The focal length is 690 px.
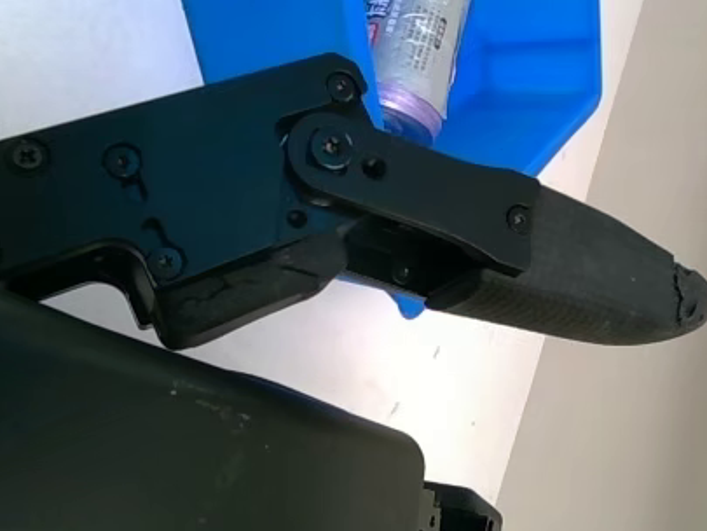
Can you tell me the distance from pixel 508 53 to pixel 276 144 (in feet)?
1.15

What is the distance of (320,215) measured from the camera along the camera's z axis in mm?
79

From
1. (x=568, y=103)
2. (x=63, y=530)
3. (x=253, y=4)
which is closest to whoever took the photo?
(x=63, y=530)

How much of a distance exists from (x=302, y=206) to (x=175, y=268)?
1.6cm

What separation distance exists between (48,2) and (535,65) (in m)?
0.28

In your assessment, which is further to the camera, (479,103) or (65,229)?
(479,103)

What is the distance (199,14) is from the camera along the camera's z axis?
0.23m

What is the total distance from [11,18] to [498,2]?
0.902 ft

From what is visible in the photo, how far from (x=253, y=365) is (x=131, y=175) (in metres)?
0.24

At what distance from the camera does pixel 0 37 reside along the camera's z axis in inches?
7.43

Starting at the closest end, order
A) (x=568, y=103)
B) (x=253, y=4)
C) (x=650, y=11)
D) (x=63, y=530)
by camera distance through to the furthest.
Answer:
(x=63, y=530) < (x=253, y=4) < (x=568, y=103) < (x=650, y=11)

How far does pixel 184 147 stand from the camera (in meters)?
0.08

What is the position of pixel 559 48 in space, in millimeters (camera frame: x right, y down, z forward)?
(116, -123, 382)

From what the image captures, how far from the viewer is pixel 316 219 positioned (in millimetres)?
79

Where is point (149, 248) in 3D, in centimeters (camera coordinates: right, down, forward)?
(-2.1, -0.2, 7.3)

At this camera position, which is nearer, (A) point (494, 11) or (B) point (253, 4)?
(B) point (253, 4)

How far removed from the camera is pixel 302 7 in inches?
8.16

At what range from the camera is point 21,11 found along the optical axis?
19.3cm

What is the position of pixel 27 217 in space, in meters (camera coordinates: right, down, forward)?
(-0.033, -0.005, 0.070)

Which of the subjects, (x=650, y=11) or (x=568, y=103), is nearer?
(x=568, y=103)

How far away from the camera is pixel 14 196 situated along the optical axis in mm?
70

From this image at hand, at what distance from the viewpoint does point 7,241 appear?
0.225ft
